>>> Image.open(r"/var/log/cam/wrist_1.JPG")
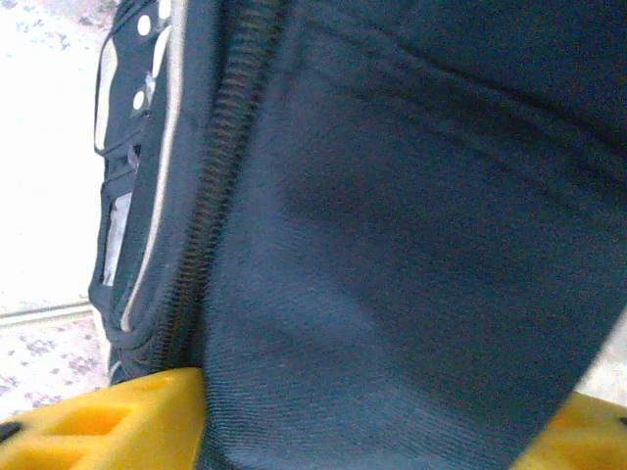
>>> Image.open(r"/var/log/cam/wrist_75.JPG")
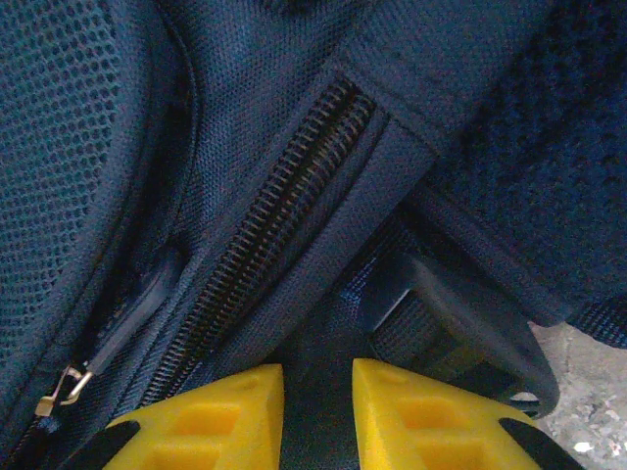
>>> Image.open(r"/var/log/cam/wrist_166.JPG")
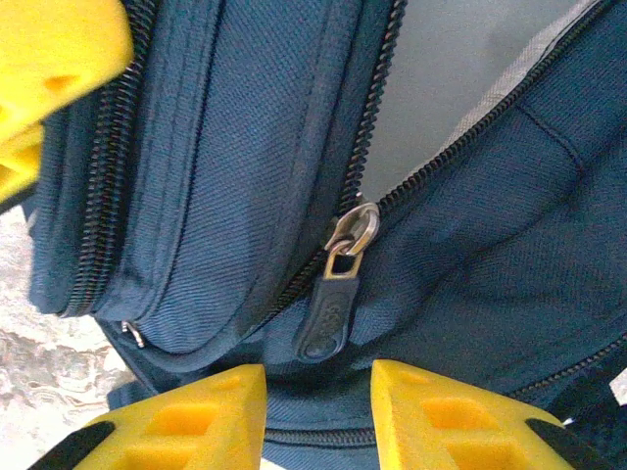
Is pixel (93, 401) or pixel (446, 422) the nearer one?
pixel (446, 422)
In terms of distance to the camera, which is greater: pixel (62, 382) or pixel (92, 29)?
pixel (62, 382)
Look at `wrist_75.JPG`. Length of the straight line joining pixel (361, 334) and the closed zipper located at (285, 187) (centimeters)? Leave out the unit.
3.7
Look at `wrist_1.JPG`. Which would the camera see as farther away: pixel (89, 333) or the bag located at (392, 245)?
pixel (89, 333)
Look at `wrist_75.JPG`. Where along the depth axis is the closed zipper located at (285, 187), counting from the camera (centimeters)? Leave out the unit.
6.9
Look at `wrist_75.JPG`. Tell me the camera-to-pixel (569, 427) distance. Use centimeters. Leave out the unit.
8.5
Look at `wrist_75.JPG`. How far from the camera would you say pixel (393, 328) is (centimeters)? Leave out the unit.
7.5
